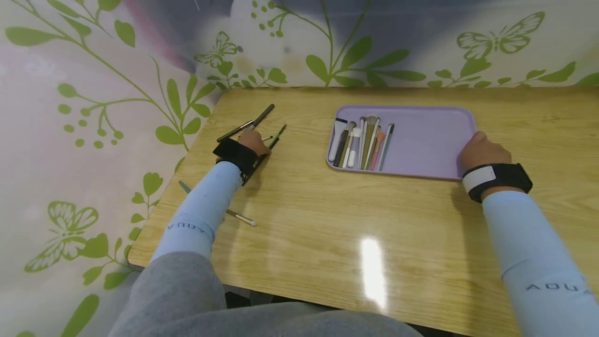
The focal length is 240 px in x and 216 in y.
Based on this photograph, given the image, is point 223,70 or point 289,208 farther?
point 223,70

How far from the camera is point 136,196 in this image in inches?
19.23

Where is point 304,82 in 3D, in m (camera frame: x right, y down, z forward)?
(0.014, -0.263, 0.647)

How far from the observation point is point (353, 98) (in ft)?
2.127

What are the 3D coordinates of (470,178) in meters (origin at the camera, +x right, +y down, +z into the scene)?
(0.276, 0.017, 0.381)

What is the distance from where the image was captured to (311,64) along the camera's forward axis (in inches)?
22.98

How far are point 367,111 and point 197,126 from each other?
462 mm

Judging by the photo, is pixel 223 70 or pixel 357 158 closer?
pixel 357 158

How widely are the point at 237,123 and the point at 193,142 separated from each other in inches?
5.25

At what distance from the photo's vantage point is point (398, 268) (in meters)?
0.383

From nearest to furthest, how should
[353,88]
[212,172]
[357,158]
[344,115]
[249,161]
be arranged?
[212,172] < [249,161] < [357,158] < [344,115] < [353,88]

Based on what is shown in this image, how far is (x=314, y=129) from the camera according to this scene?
60.6 cm

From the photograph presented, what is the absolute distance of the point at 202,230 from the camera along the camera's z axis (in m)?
0.318

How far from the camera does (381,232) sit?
42.2 centimetres

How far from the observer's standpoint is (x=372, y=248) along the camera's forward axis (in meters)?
0.409

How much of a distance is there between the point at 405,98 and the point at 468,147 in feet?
0.780

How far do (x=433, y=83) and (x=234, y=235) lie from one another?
0.589 m

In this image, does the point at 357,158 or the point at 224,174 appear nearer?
the point at 224,174

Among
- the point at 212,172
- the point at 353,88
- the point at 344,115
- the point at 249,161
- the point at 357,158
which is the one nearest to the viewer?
the point at 212,172

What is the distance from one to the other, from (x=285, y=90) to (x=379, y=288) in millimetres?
614

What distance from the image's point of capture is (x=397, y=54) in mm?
498

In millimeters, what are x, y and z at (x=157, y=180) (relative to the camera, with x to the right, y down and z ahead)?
(-324, 31, 536)

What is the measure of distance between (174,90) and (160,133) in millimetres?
124
